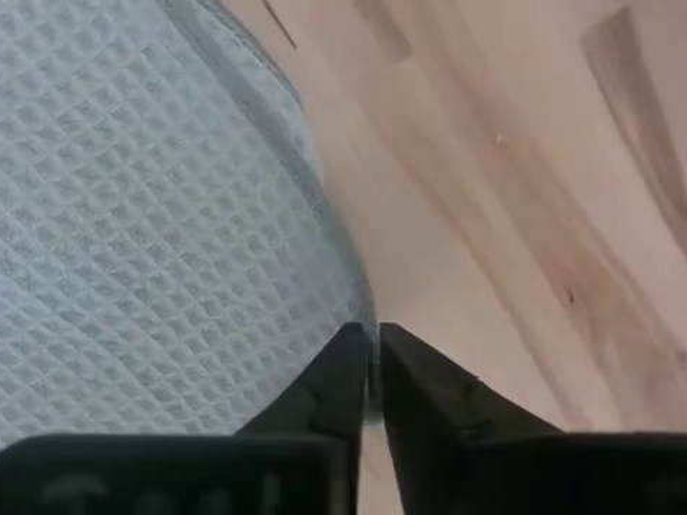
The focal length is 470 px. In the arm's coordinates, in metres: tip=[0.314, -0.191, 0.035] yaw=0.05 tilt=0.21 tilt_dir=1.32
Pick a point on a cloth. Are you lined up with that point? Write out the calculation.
Cloth: pixel (80, 215)
Spot straight below the gripper: (349, 298)
Offset right in the picture ≈ -0.079 m
Offset up in the picture ≈ 0.027 m
Picture right, in the arm's axes = (cos(yaw), sin(yaw)) = (cos(0.05), sin(0.05)) = (0.999, 0.050)
Picture up, in the arm's axes = (-sin(yaw), cos(yaw)) = (-0.050, 0.999)
Move = offset right × picture right + offset up × picture up = -0.079 × (0.999, 0.050) + 0.027 × (-0.050, 0.999) = (-0.080, 0.023) m
Target = tip + move = (0.314, -0.191) + (-0.080, 0.023) = (0.234, -0.168) m
Length of the move = √((-0.080)² + 0.023²) = 0.083 m
Lined up (within 0.02 m)? 0.083 ≥ 0.02, so no
